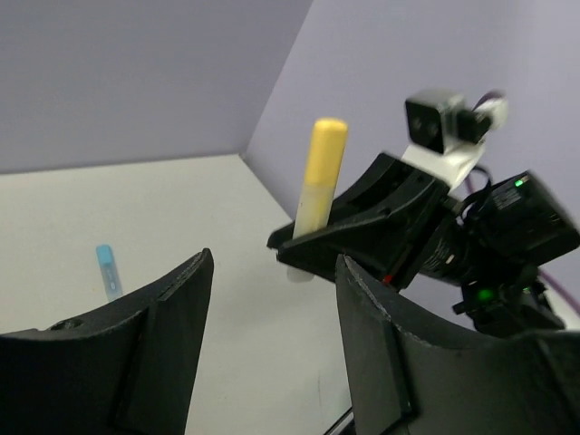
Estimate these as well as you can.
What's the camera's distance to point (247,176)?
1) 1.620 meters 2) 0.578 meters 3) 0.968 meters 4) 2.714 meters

3

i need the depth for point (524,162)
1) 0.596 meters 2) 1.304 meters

1

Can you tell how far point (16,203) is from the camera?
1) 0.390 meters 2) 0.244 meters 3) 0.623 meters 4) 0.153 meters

3

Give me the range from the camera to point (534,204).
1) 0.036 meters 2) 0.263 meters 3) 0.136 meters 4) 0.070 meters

2

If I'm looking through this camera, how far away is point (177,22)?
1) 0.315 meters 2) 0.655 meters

2

